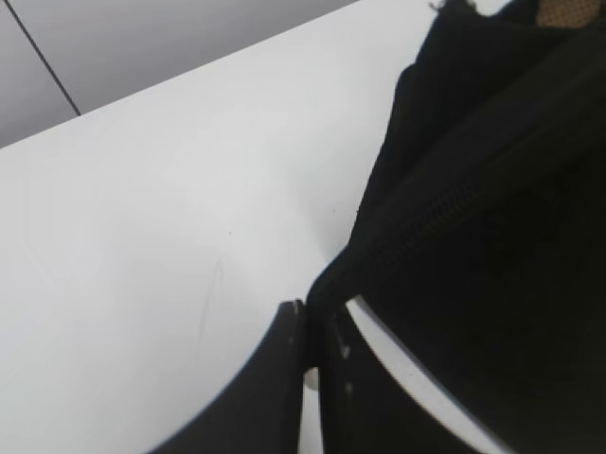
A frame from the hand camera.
Which has the larger depth value, the surface at column 4, row 91 or the surface at column 438, row 413? The surface at column 4, row 91
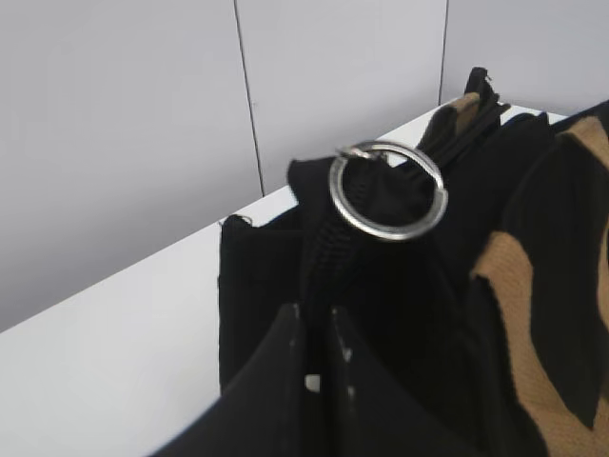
Which has the larger depth value, the surface at column 375, row 58 or the surface at column 17, row 297? The surface at column 375, row 58
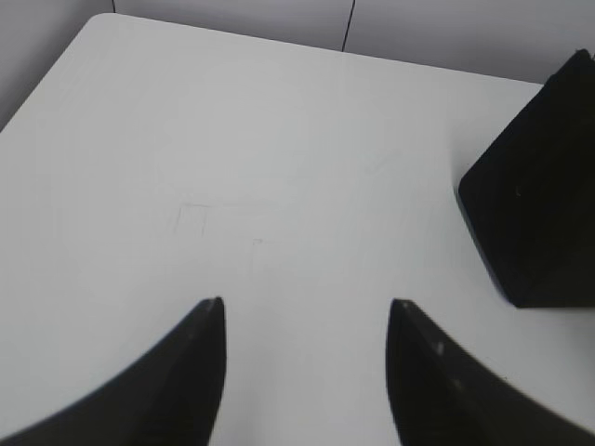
Which has the larger depth value, the bag @ column 539, row 205 or the surface at column 56, row 386? The bag @ column 539, row 205
